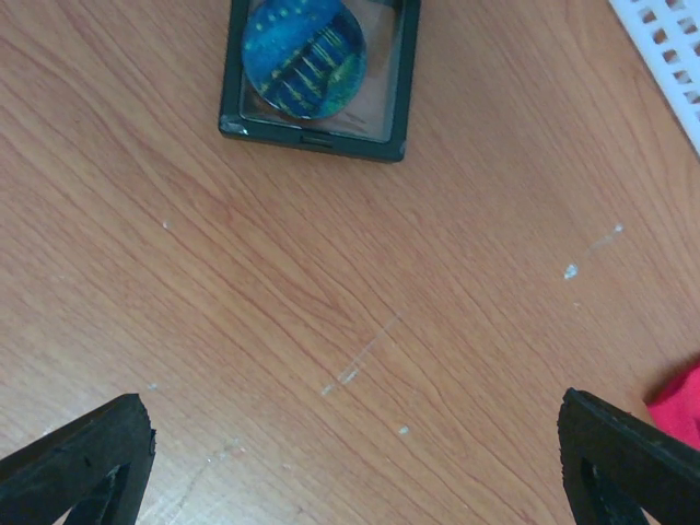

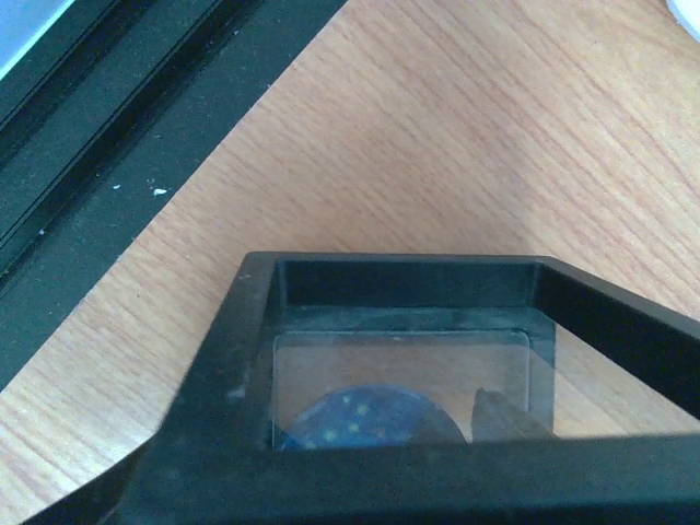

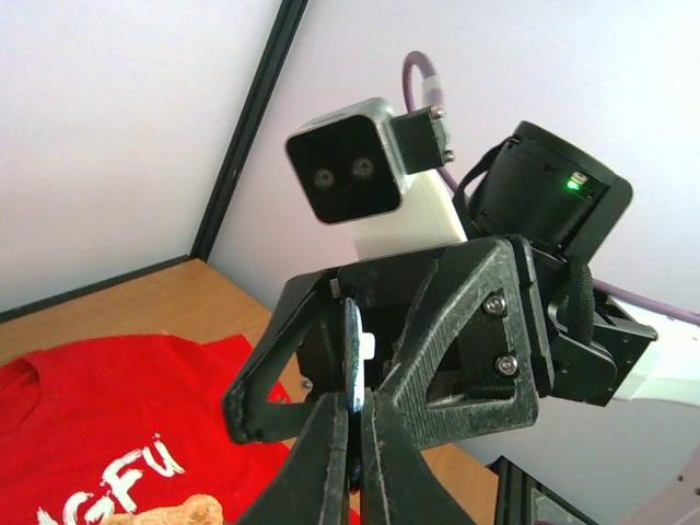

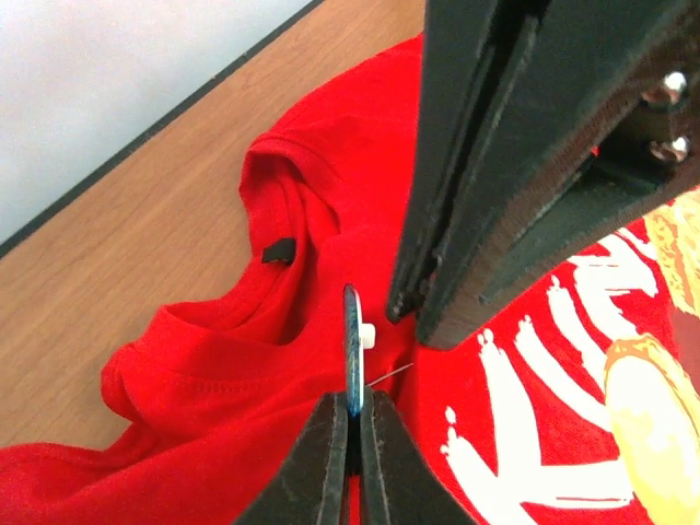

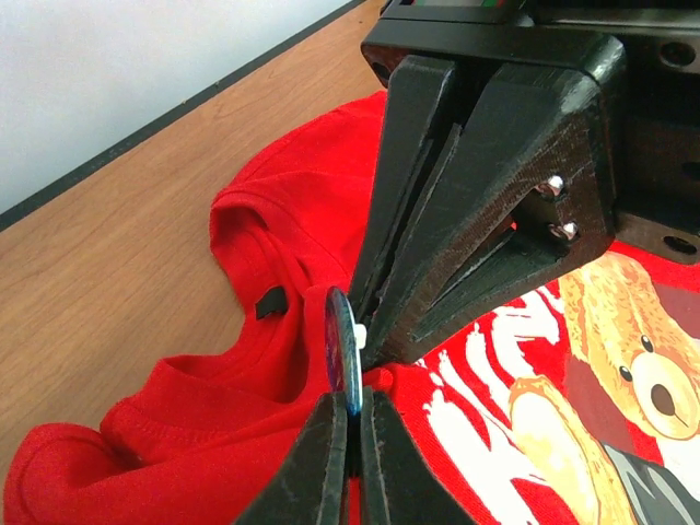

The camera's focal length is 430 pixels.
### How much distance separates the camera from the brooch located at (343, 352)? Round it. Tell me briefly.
It's 9 cm away.

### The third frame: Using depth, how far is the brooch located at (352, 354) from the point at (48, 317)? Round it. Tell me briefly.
Approximately 66 cm.

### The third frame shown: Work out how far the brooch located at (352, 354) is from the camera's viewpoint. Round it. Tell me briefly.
Roughly 9 cm from the viewpoint.

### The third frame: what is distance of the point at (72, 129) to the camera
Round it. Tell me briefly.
52 cm.

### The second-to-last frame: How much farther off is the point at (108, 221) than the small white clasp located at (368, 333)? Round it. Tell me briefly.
Around 15 cm deeper.

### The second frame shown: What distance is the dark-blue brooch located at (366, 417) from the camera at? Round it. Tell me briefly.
Maybe 9 cm.

